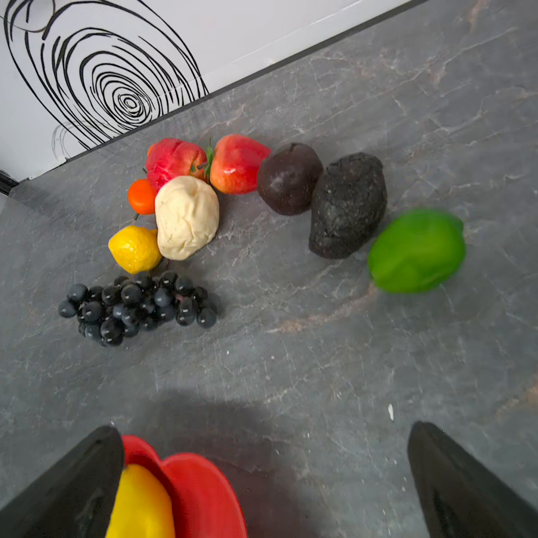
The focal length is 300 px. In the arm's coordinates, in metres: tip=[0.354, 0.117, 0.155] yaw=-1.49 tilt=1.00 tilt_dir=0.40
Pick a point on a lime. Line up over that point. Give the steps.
Lime: pixel (417, 251)
Spot straight below the gripper: (358, 434)
Gap right in the picture ≈ 0.059 m
Gap up in the picture ≈ 0.099 m
Picture right, in the arm's axes = (cos(yaw), sin(yaw)) = (cos(-1.49), sin(-1.49)) = (0.081, -0.997)
Picture up, in the arm's axes = (-sin(yaw), cos(yaw)) = (0.997, 0.081)
Move = gap right × picture right + gap up × picture up = 0.059 × (0.081, -0.997) + 0.099 × (0.997, 0.081) = (0.103, -0.051) m
Target = tip + move = (0.354, 0.117) + (0.103, -0.051) = (0.457, 0.066) m
Length of the move = √(0.103² + (-0.051)²) = 0.115 m
Lined up before moving (within 0.02 m)? 0.115 ≥ 0.02, so no
